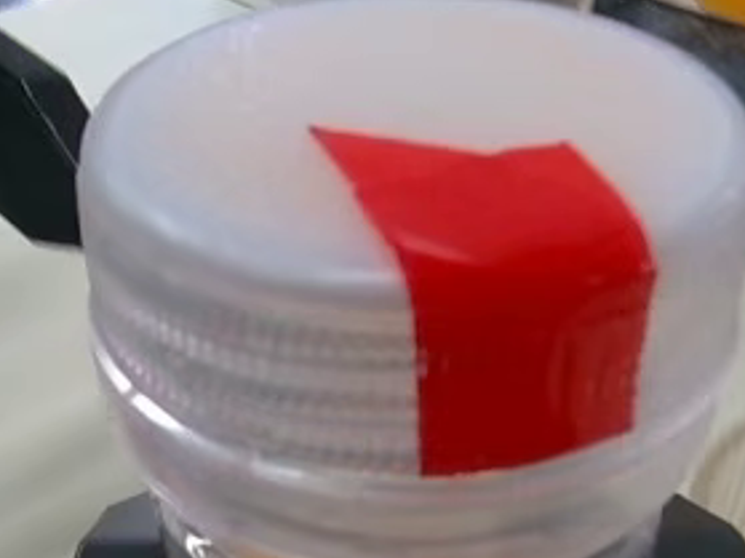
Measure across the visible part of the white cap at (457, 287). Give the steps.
Real size: about 3.7 cm
Endpoints: (92, 287), (740, 287)
Size in the image = 740 - 92 = 648 px
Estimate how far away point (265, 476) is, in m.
0.06
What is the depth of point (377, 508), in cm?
5.7
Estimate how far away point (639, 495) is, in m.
0.06
